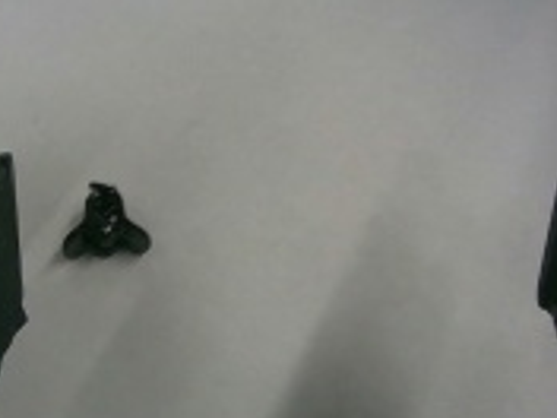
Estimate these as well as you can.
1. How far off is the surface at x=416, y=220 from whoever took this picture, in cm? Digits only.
15.3
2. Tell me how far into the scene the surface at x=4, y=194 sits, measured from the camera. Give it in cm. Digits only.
9.1
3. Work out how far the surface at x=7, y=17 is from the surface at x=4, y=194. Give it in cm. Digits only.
8.8
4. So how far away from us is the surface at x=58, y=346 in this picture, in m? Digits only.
0.124
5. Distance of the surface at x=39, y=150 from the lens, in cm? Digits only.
14.4
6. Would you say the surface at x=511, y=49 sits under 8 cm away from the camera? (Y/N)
N
